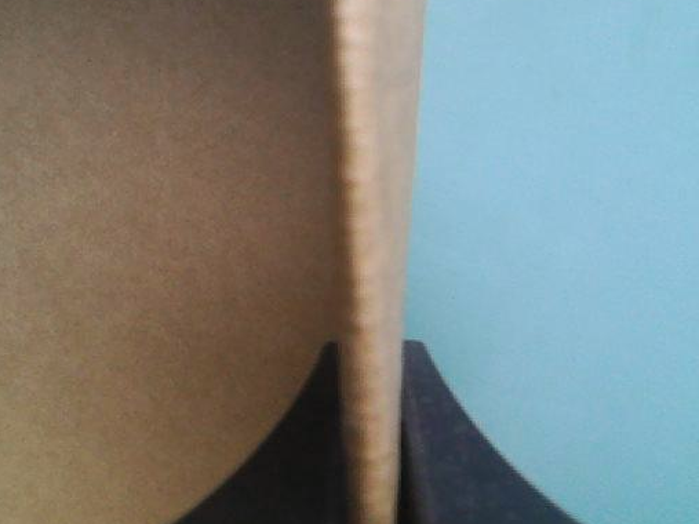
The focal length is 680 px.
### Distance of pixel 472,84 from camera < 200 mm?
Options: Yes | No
No

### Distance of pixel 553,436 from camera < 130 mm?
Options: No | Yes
No

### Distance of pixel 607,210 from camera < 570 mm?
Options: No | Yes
Yes

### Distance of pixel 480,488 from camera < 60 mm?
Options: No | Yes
No

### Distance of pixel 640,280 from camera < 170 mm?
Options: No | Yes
No

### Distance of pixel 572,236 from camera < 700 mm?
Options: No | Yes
Yes

